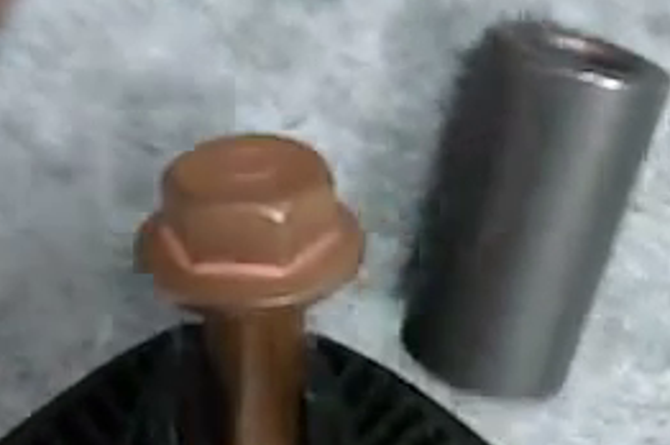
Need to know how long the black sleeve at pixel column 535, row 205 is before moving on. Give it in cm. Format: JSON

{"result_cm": 3.8}

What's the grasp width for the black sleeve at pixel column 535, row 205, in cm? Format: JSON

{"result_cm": 2.0}

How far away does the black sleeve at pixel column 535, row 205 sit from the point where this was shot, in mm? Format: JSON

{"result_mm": 110}

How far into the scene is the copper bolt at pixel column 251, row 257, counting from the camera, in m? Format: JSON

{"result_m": 0.109}

